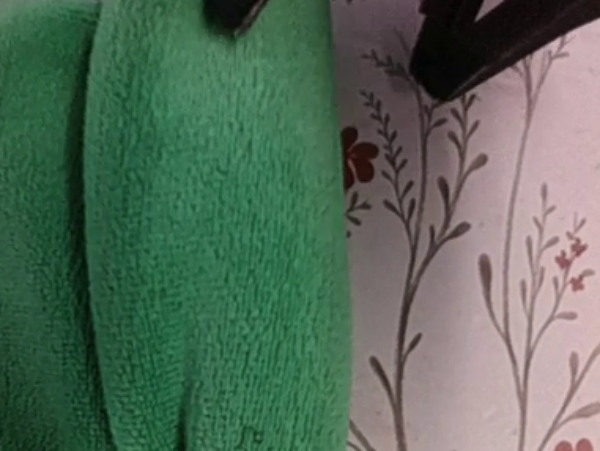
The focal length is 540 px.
Need depth of the spot at pixel 366,376 from the camera. Answer in a sentence.
The distance from the camera to the spot at pixel 366,376 comes out to 10.9cm.
Is the spot at pixel 35,335 or is the spot at pixel 534,100 the farther one from the camera? Answer in a sentence.
Between the spot at pixel 534,100 and the spot at pixel 35,335, the one that lies farther from the camera is the spot at pixel 534,100.
Judging from the image, how far is the spot at pixel 534,100 from the spot at pixel 95,74? Answer in a sentence.
The 3D distance between the spot at pixel 534,100 and the spot at pixel 95,74 comes to 10.3cm.
For my depth test, please say which of the spot at pixel 594,377 and the spot at pixel 421,106 is the farther object. Answer in a sentence.
Measured from the camera, the farther of the spot at pixel 594,377 and the spot at pixel 421,106 is the spot at pixel 421,106.
What's the distance to the spot at pixel 95,74 from the camera position? Tell me briefly.
The spot at pixel 95,74 sits 8.7cm from the camera.
Find the distance between the spot at pixel 440,339 and the camera. Answer in a sentence.
The camera is separated from the spot at pixel 440,339 by 11.0cm.
